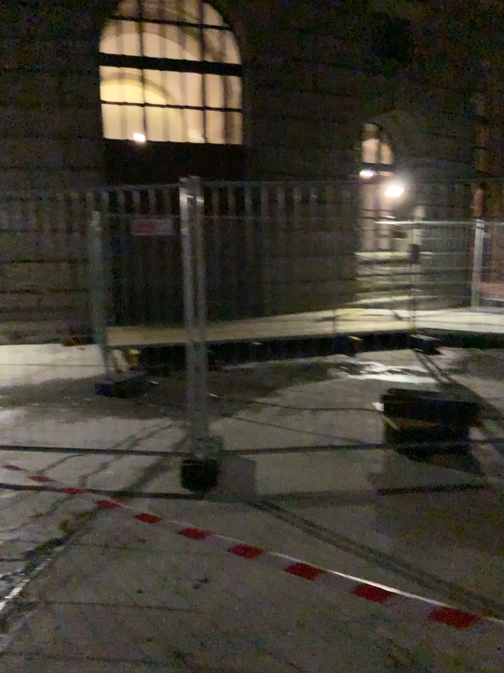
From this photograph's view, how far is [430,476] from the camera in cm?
357

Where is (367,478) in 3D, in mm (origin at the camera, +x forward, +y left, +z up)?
(3578, -746, -955)

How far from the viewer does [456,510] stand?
10.2 feet

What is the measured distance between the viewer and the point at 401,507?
3.17 meters

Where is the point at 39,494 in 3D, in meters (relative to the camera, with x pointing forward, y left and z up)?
(3.47, 1.31, -1.02)

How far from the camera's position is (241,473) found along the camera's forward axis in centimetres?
376

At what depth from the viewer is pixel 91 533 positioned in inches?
116

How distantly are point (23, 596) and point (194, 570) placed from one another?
740 mm

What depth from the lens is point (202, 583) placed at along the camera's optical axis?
8.11 feet

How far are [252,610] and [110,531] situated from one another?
40.8 inches

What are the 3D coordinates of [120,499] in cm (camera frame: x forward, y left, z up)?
(335, 78, -102)

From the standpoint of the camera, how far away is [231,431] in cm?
453

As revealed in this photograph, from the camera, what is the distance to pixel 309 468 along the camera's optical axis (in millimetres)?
3773

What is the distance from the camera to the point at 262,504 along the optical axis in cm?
327
